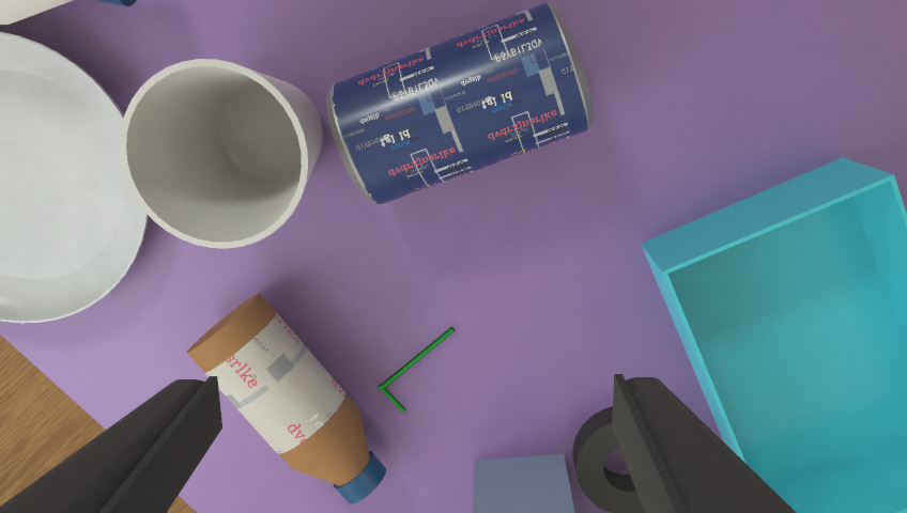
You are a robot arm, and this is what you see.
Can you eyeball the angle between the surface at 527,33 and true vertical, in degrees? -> 47°
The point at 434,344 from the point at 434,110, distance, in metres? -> 0.16 m
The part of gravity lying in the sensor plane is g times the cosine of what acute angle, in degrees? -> 74°
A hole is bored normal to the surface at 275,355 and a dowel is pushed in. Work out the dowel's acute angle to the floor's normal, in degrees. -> 48°
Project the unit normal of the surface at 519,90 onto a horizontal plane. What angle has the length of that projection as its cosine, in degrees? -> 90°
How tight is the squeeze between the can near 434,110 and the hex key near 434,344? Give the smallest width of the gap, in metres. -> 0.09 m
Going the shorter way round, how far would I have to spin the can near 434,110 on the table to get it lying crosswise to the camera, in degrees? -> 20°
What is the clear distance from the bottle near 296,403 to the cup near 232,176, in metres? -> 0.06 m
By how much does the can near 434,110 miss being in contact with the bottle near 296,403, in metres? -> 0.09 m
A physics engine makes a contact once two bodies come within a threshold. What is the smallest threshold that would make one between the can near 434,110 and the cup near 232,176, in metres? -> 0.01 m
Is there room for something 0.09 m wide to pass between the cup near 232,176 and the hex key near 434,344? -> yes
